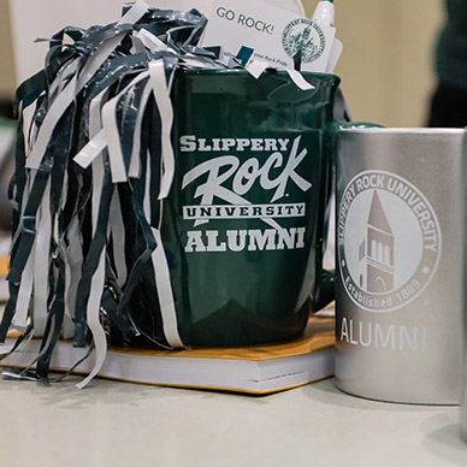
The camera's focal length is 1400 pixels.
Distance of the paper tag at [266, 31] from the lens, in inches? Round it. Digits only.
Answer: 22
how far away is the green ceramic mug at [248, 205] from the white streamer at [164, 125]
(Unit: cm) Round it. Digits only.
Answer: 4
